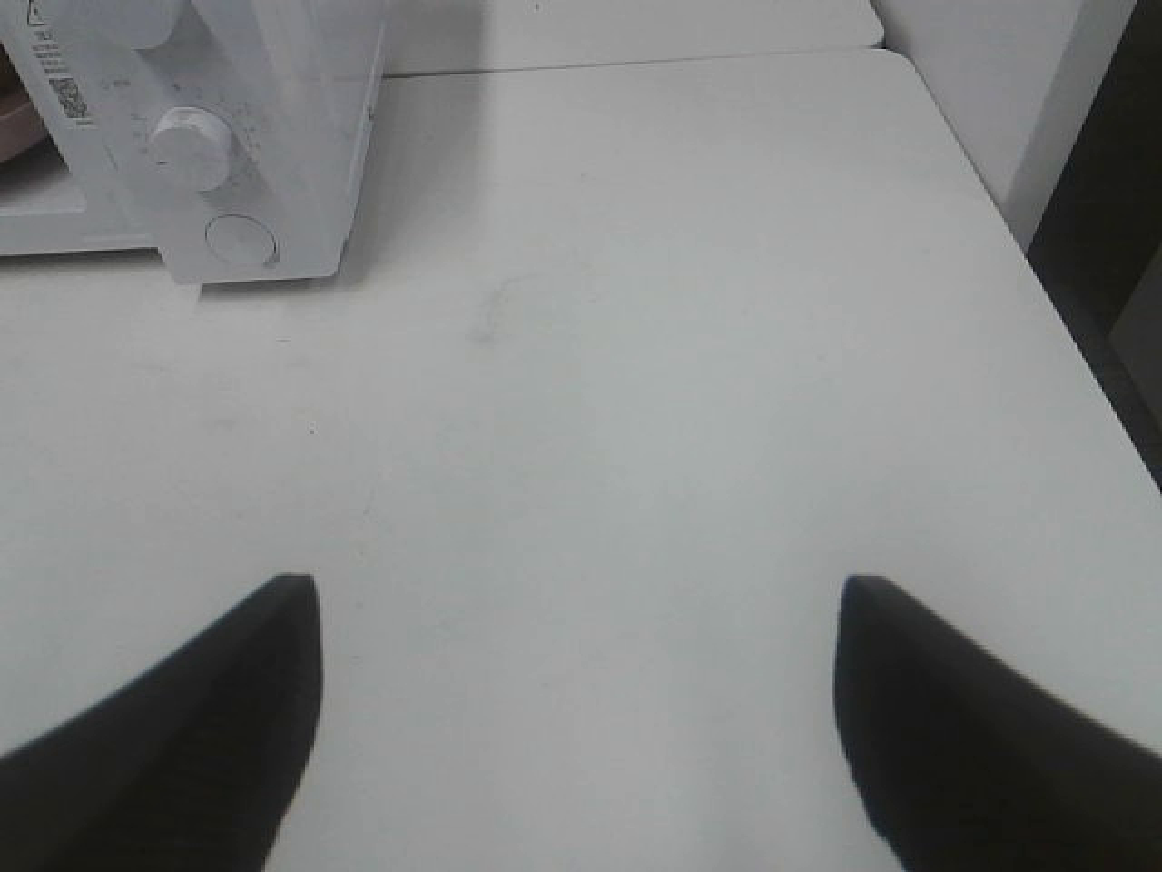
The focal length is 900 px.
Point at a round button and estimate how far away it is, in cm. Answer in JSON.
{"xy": [240, 240], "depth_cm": 49.7}
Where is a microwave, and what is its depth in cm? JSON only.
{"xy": [195, 131], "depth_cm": 42.8}
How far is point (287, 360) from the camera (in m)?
0.499
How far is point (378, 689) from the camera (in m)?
0.371
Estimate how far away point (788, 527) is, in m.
0.412
